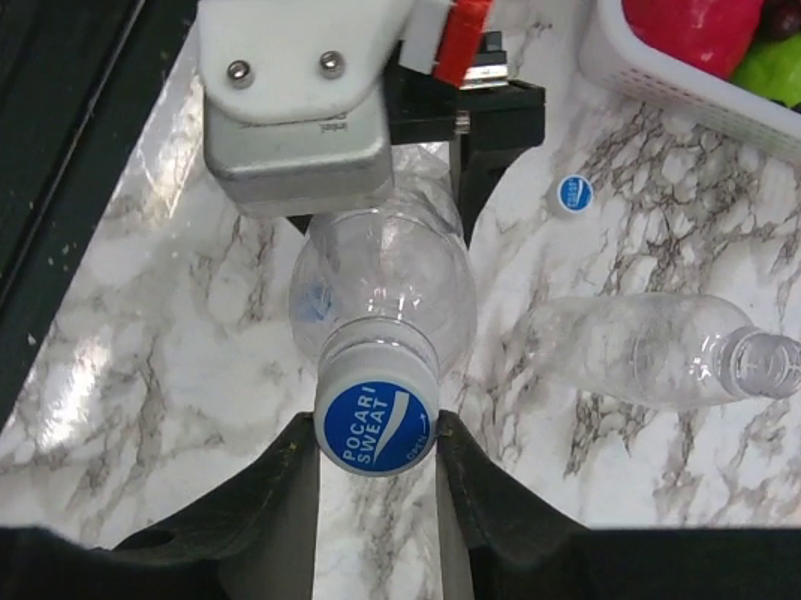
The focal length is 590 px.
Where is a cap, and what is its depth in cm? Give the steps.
Position in the image: (378, 388)
Opposite edges: (376, 320), (376, 475)
Size in pixels = 475 - 320 = 155 px
Real size ≈ 3.6 cm
Depth = focal length · real size / size in pixels = 590 · 3.6 / 155 = 13.7 cm
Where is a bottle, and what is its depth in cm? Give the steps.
Position in the image: (655, 350)
Opposite edges: (663, 294), (663, 407)
Size in pixels = 407 - 294 = 113 px
Real size ≈ 5.9 cm
Depth = focal length · real size / size in pixels = 590 · 5.9 / 113 = 30.8 cm
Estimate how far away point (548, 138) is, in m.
0.44
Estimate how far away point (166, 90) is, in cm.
38.0
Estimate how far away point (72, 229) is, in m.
0.38
